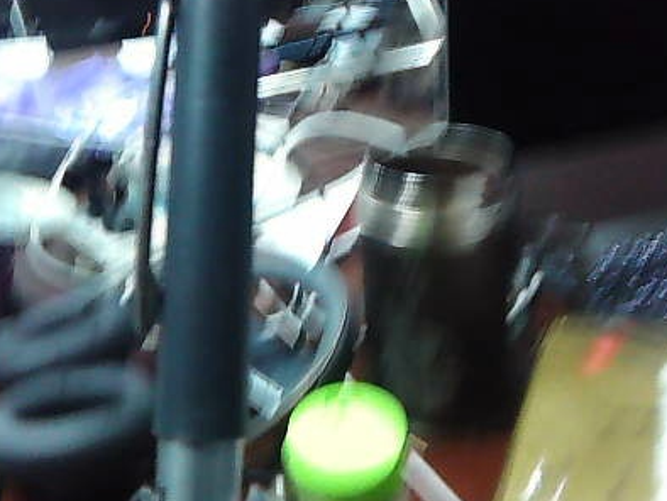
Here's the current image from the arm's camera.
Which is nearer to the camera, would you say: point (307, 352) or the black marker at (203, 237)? The black marker at (203, 237).
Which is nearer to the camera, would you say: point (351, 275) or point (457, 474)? Point (457, 474).
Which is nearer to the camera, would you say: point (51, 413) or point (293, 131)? Point (51, 413).
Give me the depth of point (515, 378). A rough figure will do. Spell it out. Forty-four centimetres.
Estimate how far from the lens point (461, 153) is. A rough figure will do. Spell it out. Forty-one centimetres.
